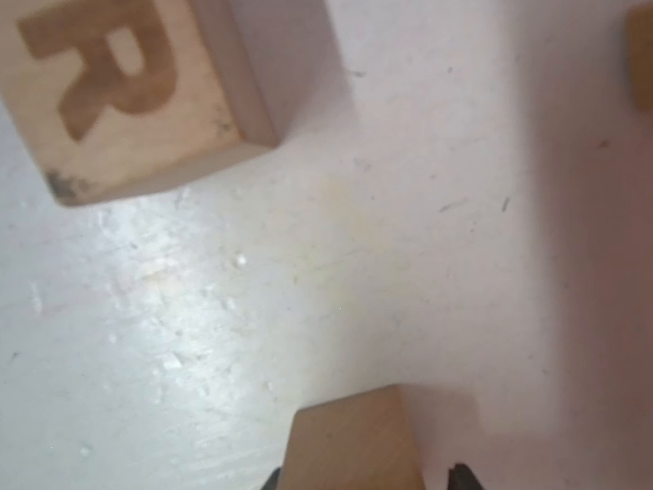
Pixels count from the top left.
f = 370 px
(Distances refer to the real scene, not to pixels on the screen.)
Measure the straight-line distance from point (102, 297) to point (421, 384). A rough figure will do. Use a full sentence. A straight line from point (102, 297) to point (421, 384) would be 82mm long.
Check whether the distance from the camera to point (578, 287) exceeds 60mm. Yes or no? yes
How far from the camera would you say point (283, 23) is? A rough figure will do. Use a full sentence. Point (283, 23) lies at roughly 83mm from the camera.
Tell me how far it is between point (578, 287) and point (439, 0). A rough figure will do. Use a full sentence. A string stretched from point (578, 287) to point (439, 0) would measure 71mm.
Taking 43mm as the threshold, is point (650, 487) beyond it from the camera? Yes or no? yes
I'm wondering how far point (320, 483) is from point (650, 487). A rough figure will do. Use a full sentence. The 3D distance between point (650, 487) and point (320, 483) comes to 104mm.
